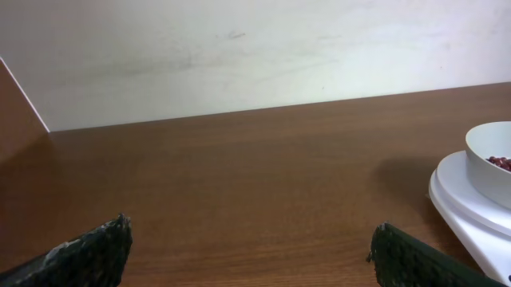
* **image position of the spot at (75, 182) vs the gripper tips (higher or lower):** Higher
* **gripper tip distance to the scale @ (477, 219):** 0.268 meters
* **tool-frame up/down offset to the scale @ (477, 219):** Down by 0.103 meters
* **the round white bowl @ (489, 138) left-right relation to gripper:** Right
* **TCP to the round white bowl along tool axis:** 0.198 meters
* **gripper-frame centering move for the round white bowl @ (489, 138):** Right by 0.268 meters, down by 0.052 meters
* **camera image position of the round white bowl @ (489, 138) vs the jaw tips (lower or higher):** Higher
